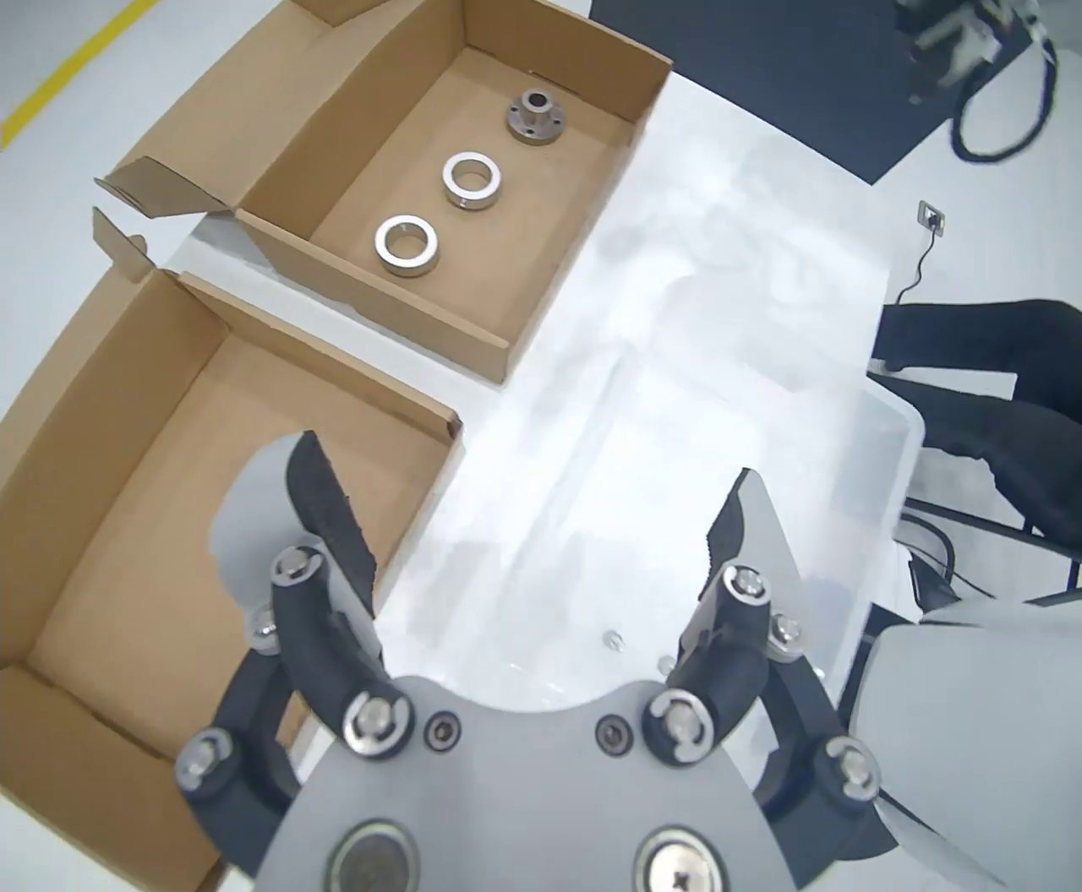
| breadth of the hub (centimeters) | 5.0 |
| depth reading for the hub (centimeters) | 36.0 |
